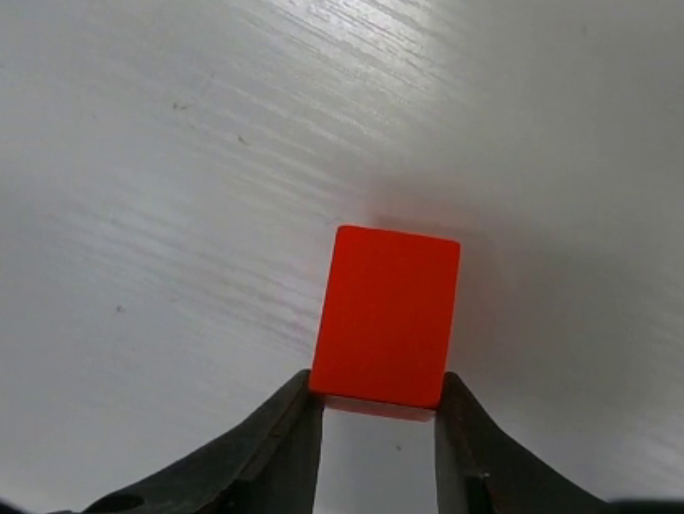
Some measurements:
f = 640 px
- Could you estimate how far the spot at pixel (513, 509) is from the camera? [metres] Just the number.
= 0.069
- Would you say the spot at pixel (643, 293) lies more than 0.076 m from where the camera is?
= yes
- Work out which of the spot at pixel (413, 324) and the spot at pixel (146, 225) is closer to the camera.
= spot at pixel (413, 324)
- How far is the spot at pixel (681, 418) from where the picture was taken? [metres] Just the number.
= 0.143
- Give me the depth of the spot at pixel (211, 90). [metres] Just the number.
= 0.143
